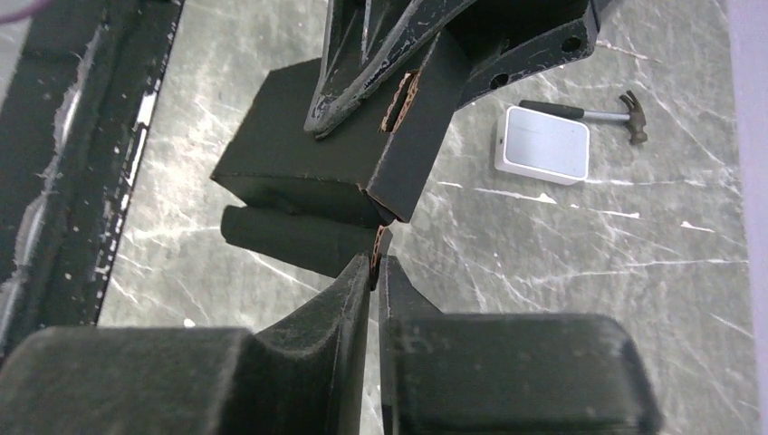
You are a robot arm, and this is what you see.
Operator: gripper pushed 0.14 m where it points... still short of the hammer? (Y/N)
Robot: Y
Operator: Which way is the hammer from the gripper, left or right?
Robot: right
